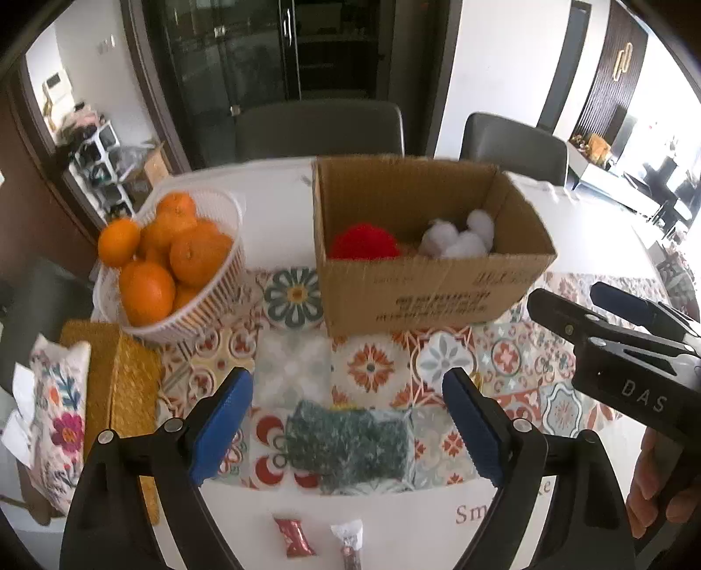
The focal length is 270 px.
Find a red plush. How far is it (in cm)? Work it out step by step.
Location: (363, 240)
Opposite edges: (333, 241), (396, 241)
Size in pixels = 396 - 333 = 63 px
True size ≈ 6.7 cm
Distance = focal length × true size / size in pixels = 270 × 6.7 / 63 = 28.7 cm
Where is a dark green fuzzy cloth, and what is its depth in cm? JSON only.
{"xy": [344, 446], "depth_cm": 23.2}
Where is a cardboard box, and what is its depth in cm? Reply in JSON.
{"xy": [398, 194], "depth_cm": 30.8}
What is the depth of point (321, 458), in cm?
22.8
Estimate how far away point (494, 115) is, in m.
0.485
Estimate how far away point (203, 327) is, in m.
0.319
